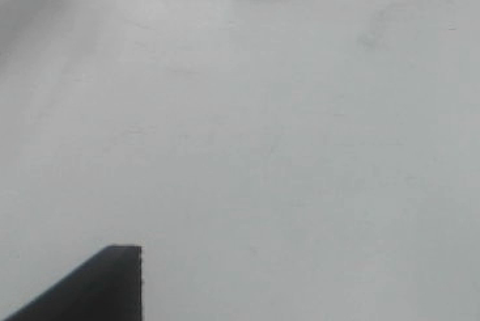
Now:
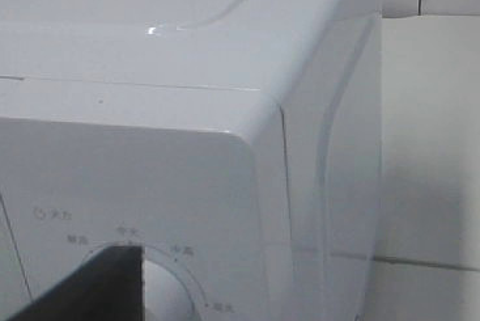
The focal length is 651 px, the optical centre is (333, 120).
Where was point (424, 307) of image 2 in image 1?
out of view
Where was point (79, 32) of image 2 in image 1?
out of view
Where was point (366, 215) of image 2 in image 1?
out of view
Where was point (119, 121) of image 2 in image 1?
out of view
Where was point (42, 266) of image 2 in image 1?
out of view
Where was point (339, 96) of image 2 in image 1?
out of view
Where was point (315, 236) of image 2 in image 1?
out of view
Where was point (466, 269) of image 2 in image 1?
out of view
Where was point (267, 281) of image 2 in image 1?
out of view
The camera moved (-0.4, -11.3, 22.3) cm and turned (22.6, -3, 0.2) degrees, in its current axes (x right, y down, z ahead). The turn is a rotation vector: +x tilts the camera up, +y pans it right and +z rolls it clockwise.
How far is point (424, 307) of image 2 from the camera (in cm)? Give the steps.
Match in image 1: out of view, so can't triangulate
Depth ~ 47.5 cm
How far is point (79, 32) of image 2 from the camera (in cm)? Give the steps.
Match in image 1: out of view, so can't triangulate
Depth ~ 27.7 cm
